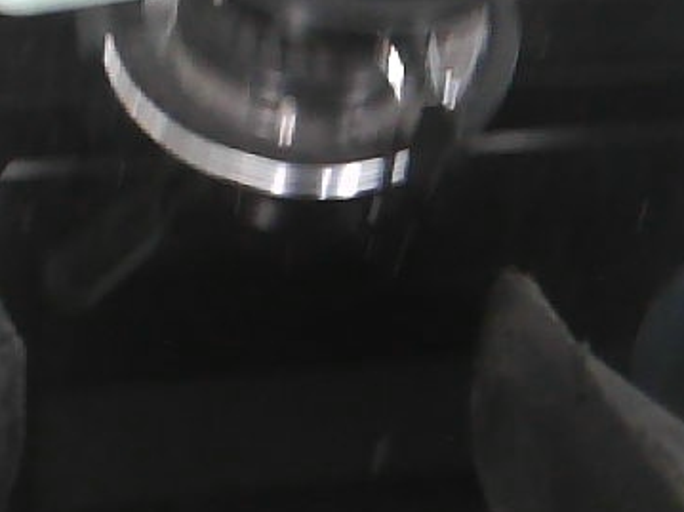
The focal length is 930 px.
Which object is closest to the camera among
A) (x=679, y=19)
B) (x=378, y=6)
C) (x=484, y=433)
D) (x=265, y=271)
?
(x=484, y=433)

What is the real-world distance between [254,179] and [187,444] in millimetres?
105

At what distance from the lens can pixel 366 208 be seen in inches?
14.54

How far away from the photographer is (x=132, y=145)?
0.37 metres

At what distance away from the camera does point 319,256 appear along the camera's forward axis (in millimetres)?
356

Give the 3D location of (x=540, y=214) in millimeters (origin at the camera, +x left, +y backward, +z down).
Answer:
(-79, -380, -17)

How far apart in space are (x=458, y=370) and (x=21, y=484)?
15.3 centimetres

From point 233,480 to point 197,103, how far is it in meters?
0.14

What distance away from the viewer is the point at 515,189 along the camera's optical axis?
384mm

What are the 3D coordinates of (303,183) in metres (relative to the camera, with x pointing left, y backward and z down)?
(0.015, -0.363, -0.028)

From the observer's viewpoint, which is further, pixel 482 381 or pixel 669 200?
pixel 669 200

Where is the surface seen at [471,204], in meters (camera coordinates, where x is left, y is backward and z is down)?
(-0.052, -0.378, -0.021)

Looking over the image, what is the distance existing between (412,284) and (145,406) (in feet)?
0.35

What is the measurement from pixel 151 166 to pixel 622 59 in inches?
8.50

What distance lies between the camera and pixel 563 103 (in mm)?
408

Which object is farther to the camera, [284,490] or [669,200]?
[669,200]

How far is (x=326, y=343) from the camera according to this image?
340 millimetres

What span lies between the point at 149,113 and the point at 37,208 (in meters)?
0.06

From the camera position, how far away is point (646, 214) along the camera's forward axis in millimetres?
387

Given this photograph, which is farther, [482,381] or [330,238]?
[330,238]

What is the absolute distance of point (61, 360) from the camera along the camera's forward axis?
32.3 cm

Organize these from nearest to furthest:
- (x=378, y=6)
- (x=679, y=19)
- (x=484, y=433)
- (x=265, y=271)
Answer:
(x=484, y=433) → (x=378, y=6) → (x=265, y=271) → (x=679, y=19)

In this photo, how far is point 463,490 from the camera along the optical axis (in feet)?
1.06
